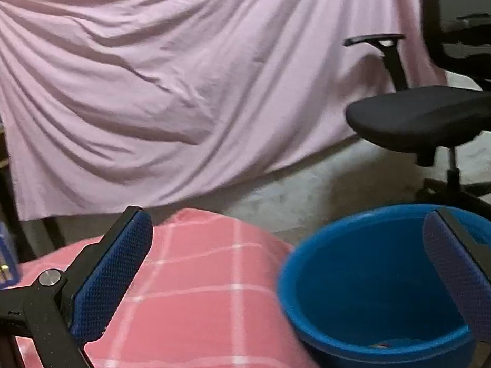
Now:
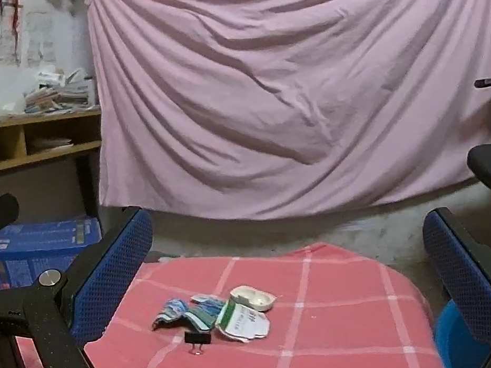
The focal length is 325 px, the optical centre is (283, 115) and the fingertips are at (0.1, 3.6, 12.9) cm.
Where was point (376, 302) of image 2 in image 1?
[223, 251]
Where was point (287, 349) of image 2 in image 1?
[139, 295]
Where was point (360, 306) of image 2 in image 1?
[208, 256]
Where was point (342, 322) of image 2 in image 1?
[189, 271]
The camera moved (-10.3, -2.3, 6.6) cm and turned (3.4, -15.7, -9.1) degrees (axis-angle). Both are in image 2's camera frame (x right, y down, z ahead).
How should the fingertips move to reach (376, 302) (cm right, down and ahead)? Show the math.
Match in image 1: (223, 251)
Lens distortion: too large to triangulate
Depth by eye ≈ 30.4 cm
Right of the camera ≈ 10.3 cm
Down from the camera ≈ 20.5 cm
From the fingertips = (right, down, depth) - fingertips = (10.3, 20.5, 30.4) - (0.1, 3.6, 12.9) = (10.2, 16.9, 17.5) cm
Is that point where the fingertips would close? no
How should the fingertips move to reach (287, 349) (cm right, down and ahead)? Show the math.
Match in image 1: (139, 295)
Lens distortion: too large to triangulate
Depth by eye ≈ 23.2 cm
Right of the camera ≈ 0.4 cm
Down from the camera ≈ 20.7 cm
From the fingertips = (right, down, depth) - fingertips = (0.4, 20.7, 23.2) - (0.1, 3.6, 12.9) = (0.3, 17.1, 10.3) cm
Is that point where the fingertips would close? no
